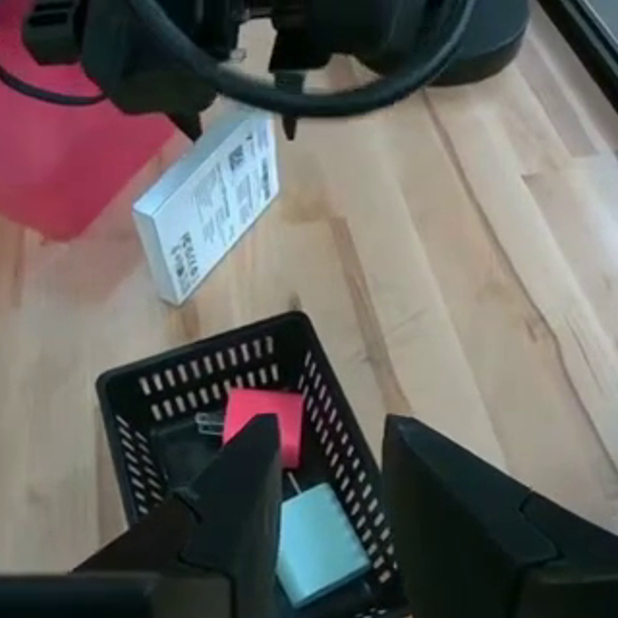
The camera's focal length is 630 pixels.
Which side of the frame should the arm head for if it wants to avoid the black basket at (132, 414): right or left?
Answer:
right
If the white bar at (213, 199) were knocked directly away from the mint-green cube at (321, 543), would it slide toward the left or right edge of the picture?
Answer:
left
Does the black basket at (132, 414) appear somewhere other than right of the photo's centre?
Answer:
yes
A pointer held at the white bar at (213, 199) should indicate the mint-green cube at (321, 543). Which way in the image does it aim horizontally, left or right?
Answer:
right
